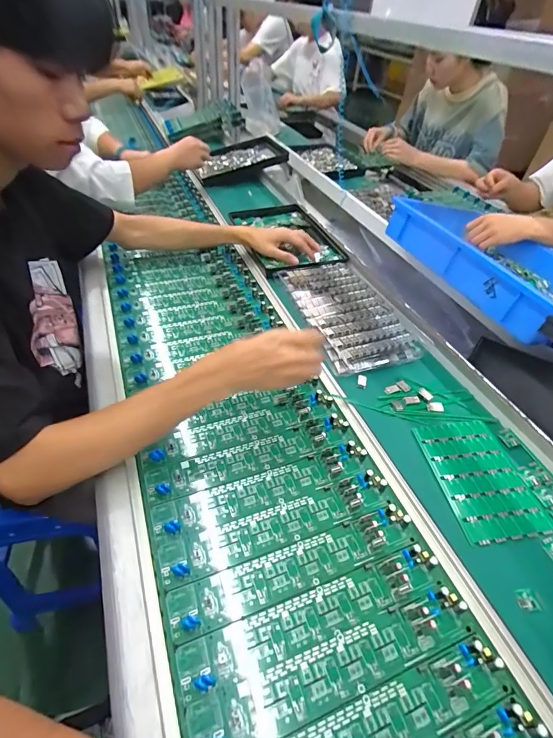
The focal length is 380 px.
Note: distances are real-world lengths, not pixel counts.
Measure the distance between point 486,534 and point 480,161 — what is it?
4.666 ft

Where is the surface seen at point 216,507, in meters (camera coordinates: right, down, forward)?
(-0.072, 0.165, 0.458)

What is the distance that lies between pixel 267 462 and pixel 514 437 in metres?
0.353

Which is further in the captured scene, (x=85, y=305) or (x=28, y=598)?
(x=28, y=598)

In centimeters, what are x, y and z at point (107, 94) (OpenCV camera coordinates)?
(-94.3, -153.3, 213.7)

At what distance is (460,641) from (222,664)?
231mm

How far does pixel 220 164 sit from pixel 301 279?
2.677 feet

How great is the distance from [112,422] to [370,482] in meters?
0.320

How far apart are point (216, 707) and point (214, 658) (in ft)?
0.112

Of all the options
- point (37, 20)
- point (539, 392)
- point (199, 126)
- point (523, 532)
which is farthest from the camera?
point (199, 126)

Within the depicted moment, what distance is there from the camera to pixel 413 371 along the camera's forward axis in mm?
630

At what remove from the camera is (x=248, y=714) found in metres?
0.326

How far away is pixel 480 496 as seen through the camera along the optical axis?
0.476 m

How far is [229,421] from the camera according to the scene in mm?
554

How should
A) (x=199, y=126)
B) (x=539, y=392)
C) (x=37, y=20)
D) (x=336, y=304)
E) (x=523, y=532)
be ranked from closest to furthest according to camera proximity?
(x=37, y=20) < (x=523, y=532) < (x=539, y=392) < (x=336, y=304) < (x=199, y=126)

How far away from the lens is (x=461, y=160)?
4.658 ft

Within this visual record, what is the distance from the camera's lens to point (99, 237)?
2.608ft

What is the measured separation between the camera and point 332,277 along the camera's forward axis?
2.654 ft

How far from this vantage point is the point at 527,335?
1.989 feet

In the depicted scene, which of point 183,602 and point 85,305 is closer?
point 183,602

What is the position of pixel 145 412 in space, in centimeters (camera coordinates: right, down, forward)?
(-15.2, 5.0, 44.4)

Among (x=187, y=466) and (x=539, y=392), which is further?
(x=539, y=392)

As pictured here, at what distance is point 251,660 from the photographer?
35.4 cm
